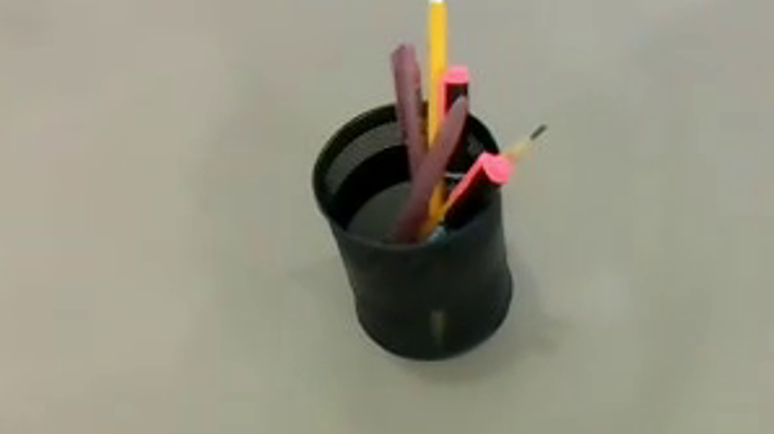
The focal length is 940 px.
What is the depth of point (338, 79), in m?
0.571
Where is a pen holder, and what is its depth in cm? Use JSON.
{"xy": [435, 294], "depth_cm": 42.0}
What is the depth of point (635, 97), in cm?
54.5
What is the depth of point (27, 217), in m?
0.542
